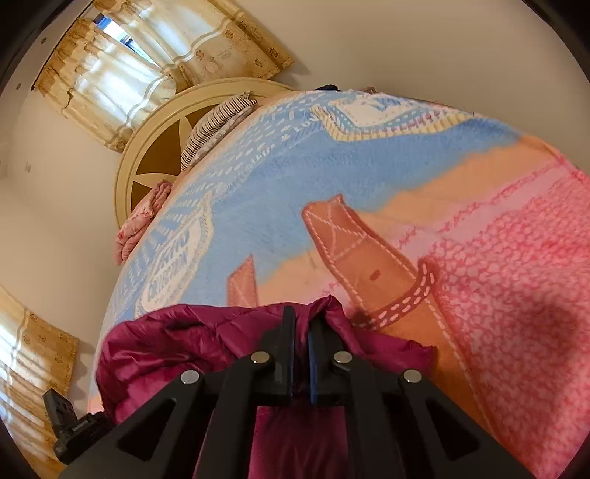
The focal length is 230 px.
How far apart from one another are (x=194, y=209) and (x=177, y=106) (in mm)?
1239

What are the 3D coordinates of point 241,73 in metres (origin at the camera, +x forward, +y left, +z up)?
(1.183, 0.373, 1.246)

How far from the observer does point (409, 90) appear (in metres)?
1.073

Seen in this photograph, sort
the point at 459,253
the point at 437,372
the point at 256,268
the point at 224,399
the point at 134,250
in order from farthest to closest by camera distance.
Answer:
1. the point at 134,250
2. the point at 256,268
3. the point at 459,253
4. the point at 437,372
5. the point at 224,399

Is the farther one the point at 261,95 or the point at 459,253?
the point at 261,95

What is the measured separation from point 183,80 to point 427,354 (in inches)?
71.11

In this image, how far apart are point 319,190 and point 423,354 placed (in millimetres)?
187

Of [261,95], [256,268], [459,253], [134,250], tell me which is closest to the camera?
[459,253]

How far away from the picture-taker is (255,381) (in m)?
0.064

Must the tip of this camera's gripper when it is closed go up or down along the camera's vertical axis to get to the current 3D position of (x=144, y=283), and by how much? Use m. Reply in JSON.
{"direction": "down", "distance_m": 0.047}

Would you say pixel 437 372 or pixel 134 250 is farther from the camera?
pixel 134 250

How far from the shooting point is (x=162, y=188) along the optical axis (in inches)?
51.43

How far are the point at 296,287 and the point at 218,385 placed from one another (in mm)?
114

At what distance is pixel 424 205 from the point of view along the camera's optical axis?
14.1cm

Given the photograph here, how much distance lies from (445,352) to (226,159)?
71.3 cm

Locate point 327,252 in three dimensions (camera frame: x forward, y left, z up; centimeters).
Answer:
(17.1, -2.5, -0.1)

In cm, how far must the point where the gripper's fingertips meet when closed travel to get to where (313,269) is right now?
5.0

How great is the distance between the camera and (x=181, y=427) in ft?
0.130

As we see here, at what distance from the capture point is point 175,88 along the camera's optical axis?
1107 millimetres

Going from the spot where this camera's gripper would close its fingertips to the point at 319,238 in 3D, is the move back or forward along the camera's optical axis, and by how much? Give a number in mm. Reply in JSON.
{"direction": "forward", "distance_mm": 57}

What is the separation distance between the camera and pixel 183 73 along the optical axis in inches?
41.55

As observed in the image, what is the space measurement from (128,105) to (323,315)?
1938 mm

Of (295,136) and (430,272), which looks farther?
(295,136)

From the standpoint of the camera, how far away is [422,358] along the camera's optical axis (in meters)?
0.084

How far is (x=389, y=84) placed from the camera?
120.5cm

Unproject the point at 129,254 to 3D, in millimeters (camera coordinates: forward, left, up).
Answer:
(1146, 1040, -16)

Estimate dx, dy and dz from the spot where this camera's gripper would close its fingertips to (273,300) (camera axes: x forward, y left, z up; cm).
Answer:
(5.3, 1.9, -0.4)
